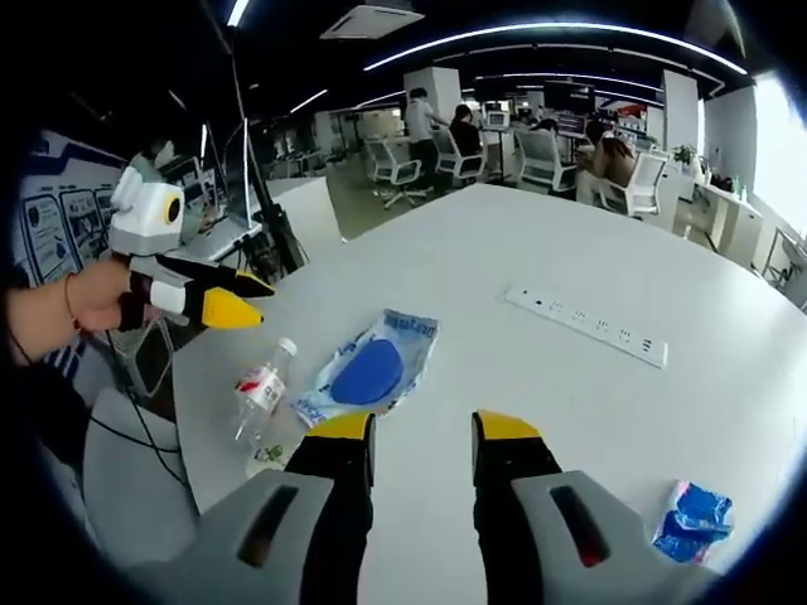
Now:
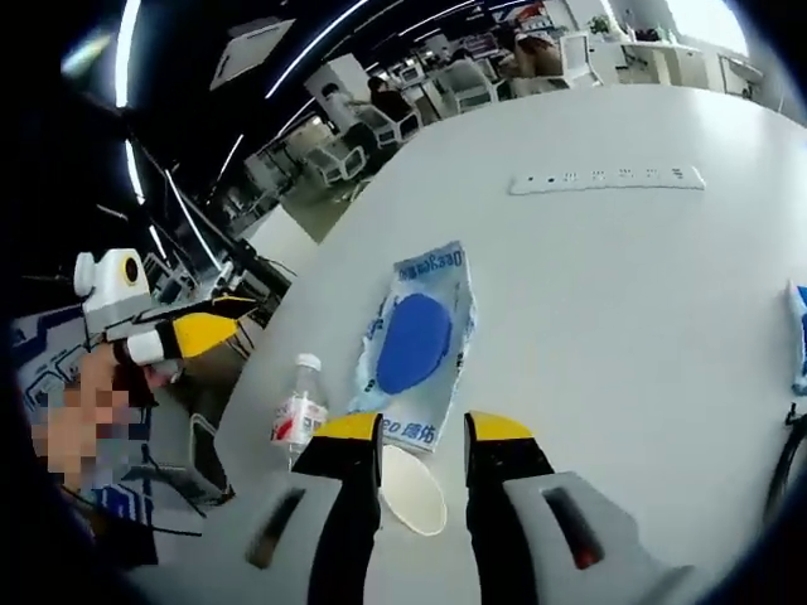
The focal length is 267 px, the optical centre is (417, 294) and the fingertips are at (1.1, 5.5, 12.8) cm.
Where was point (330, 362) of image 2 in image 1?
[303, 354]
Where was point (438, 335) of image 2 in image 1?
[388, 380]
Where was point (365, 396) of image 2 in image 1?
[317, 393]
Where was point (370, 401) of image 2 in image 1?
[319, 399]
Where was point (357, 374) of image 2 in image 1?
[319, 376]
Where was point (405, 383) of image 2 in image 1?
[349, 399]
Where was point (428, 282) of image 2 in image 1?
[401, 337]
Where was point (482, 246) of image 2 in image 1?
[455, 330]
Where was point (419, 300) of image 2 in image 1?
[388, 347]
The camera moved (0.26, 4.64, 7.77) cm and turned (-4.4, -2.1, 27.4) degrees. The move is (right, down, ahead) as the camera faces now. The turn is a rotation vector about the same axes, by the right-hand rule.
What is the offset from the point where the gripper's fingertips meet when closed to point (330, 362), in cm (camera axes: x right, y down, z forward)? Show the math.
In image 1: (303, 354)
Lens distortion: too large to triangulate
Estimated depth: about 32.2 cm
Right of the camera: about -11.1 cm
Down from the camera: about 8.8 cm
Offset = (right, down, depth) - fingertips = (-11.1, 8.8, 32.2) - (1.1, 5.5, 12.8) = (-12.2, 3.3, 19.4) cm
Between the fingers? no
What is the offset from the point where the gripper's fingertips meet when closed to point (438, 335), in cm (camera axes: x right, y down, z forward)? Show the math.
In image 1: (388, 380)
Lens distortion: too large to triangulate
Estimated depth: about 24.6 cm
Right of the camera = (x - centre x) * depth / focal length = (438 - 417) * 24.6 / 267 = 1.9 cm
Down from the camera = (y - centre y) * depth / focal length = (335 - 294) * 24.6 / 267 = 3.8 cm
Offset = (right, down, depth) - fingertips = (1.9, 3.8, 24.6) - (1.1, 5.5, 12.8) = (0.8, -1.7, 11.8) cm
Between the fingers? no
